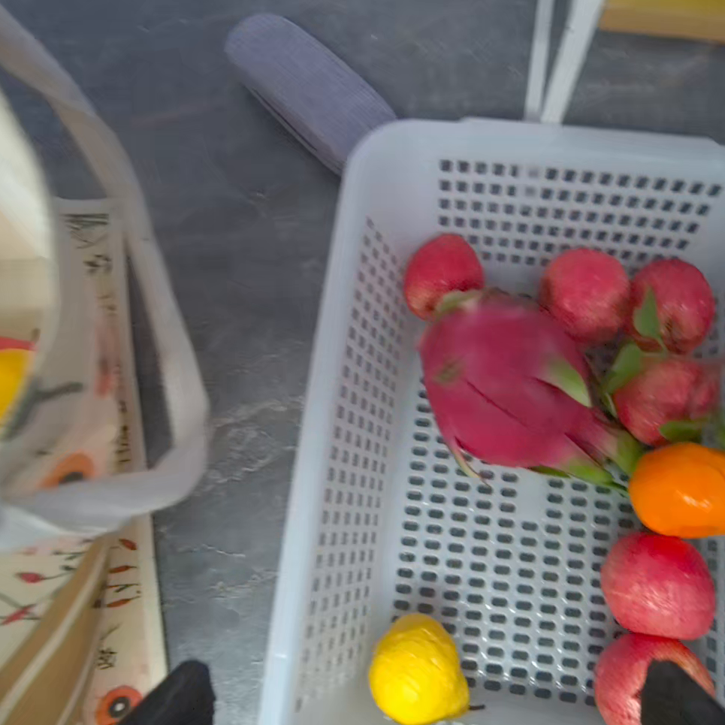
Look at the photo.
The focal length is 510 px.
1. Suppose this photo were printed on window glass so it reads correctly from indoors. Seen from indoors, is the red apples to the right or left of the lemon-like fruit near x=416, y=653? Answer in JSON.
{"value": "right"}
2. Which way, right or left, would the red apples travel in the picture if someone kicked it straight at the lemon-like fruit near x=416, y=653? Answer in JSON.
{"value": "left"}
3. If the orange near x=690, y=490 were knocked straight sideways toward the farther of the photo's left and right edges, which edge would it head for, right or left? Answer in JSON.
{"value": "left"}
